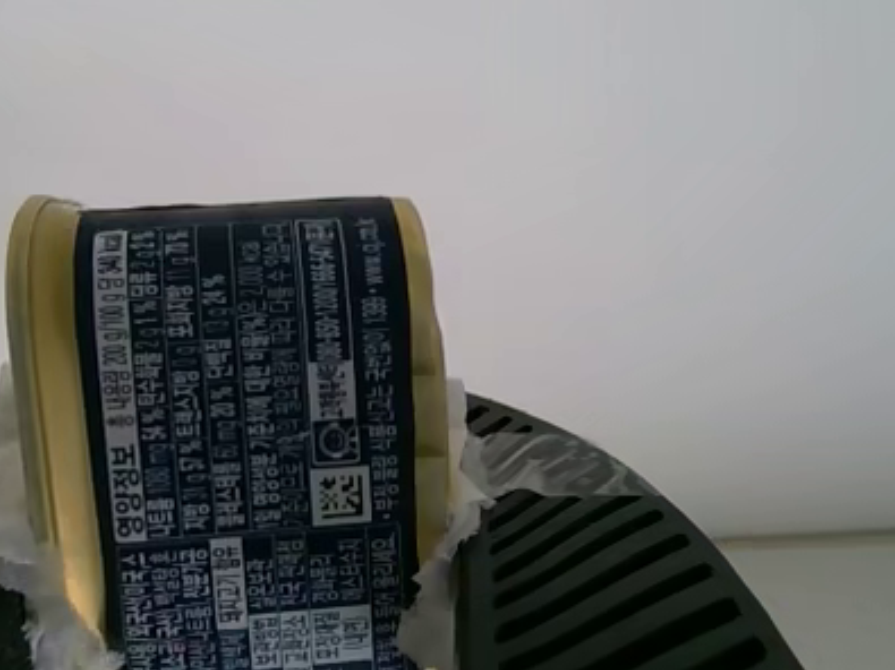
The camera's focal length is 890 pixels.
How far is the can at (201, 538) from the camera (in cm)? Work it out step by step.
Real size ≈ 4.4 cm
Opposite edges: (53, 557), (445, 509)
Apparent size = sqrt((445 - 53)^2 + (557 - 509)^2) = 395 px
Distance from the camera = focal length * real size / apparent size = 890 * 4.4 / 395 = 9.9 cm
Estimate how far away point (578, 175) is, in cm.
79.4
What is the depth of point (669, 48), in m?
0.67
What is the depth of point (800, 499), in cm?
130.2
